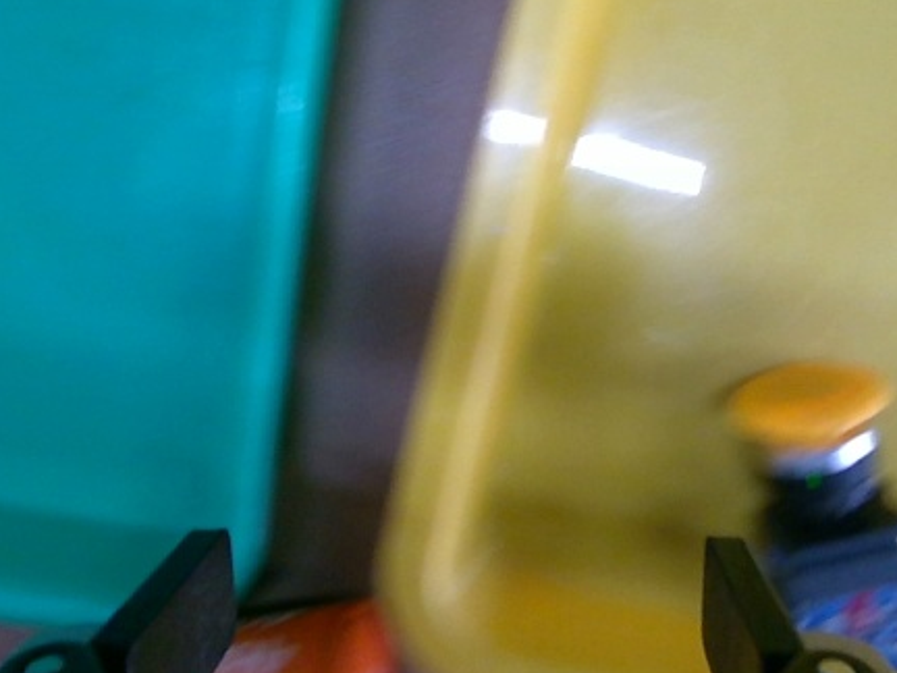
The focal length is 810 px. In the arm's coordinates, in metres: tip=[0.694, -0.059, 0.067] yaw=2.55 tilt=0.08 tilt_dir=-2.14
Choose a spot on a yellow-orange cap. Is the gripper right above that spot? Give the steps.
Yellow-orange cap: at (798, 406)
Spot straight below the gripper: (485, 487)
Error right in the picture ≈ 0.082 m
Error up in the picture ≈ 0.020 m
Picture right, in the arm's axes = (cos(yaw), sin(yaw)) = (cos(2.55), sin(2.55)) = (-0.830, 0.558)
Picture up, in the arm's axes = (-sin(yaw), cos(yaw)) = (-0.558, -0.830)
Move = error right · picture right + error up · picture up = 0.082 · (-0.830, 0.558) + 0.020 · (-0.558, -0.830) = (-0.079, 0.029) m
Target = tip + move = (0.694, -0.059) + (-0.079, 0.029) = (0.615, -0.030) m
Length of the move = √((-0.079)² + 0.029²) = 0.084 m
Lined up (within 0.02 m)? 0.084 ≥ 0.02, so no
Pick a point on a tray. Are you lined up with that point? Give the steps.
Tray: at (839, 98)
Spot straight below the gripper: (485, 487)
Error right in the picture ≈ 0.100 m
Error up in the picture ≈ 0.102 m
Picture right, in the arm's axes = (cos(yaw), sin(yaw)) = (cos(2.55), sin(2.55)) = (-0.830, 0.558)
Picture up, in the arm's axes = (-sin(yaw), cos(yaw)) = (-0.558, -0.830)
Move = error right · picture right + error up · picture up = 0.100 · (-0.830, 0.558) + 0.102 · (-0.558, -0.830) = (-0.140, -0.029) m
Target = tip + move = (0.694, -0.059) + (-0.140, -0.029) = (0.554, -0.088) m
Length of the move = √((-0.140)² + (-0.029)²) = 0.143 m
Lined up (within 0.02 m)? 0.143 ≥ 0.02, so no
